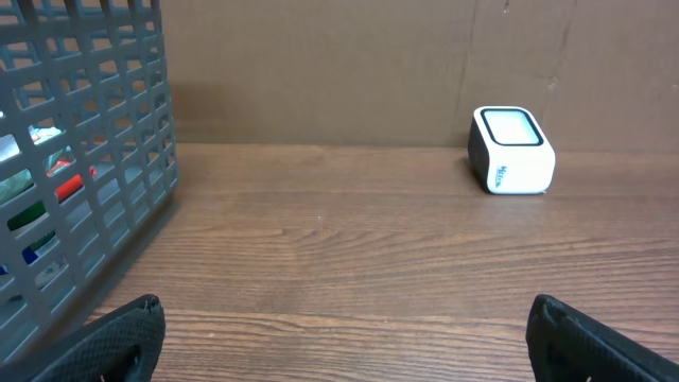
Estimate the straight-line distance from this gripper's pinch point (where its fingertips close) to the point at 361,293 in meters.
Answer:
0.234

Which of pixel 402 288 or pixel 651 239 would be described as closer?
pixel 402 288

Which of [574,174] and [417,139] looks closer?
[574,174]

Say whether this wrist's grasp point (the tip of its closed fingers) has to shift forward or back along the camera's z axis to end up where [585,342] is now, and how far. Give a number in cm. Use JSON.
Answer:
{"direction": "back", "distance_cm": 2.8}

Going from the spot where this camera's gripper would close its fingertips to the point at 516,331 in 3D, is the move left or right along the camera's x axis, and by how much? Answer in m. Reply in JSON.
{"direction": "right", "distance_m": 0.048}

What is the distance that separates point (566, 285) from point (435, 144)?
34.6 centimetres

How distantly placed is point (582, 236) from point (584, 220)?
0.123ft

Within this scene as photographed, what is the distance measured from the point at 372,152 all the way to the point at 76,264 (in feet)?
1.448

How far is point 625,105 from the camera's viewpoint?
567 millimetres

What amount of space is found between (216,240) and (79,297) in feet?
0.444

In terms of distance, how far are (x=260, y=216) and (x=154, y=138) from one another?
146 mm

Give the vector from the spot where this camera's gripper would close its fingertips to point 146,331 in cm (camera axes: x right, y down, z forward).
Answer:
(-4.8, 0.2, -0.9)

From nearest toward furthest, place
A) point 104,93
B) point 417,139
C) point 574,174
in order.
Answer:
1. point 104,93
2. point 574,174
3. point 417,139

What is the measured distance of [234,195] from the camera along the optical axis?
47.2cm

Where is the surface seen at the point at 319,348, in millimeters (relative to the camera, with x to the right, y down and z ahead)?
(-16, 123, 271)

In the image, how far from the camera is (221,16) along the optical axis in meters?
0.537

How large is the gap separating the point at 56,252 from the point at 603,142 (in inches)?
30.18

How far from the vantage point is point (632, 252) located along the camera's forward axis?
1.210 ft

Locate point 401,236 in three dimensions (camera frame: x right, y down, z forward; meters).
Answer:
(0.070, 0.050, 0.395)

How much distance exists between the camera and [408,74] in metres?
0.564

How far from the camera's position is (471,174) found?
1.725 ft

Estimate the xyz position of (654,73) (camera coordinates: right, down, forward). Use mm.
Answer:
(497, -188, 541)

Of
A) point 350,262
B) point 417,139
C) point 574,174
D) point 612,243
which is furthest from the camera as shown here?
point 417,139

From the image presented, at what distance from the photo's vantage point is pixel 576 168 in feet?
1.783

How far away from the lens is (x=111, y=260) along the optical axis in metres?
0.327

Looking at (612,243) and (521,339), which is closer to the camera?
(521,339)

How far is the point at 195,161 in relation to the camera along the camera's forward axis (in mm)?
563
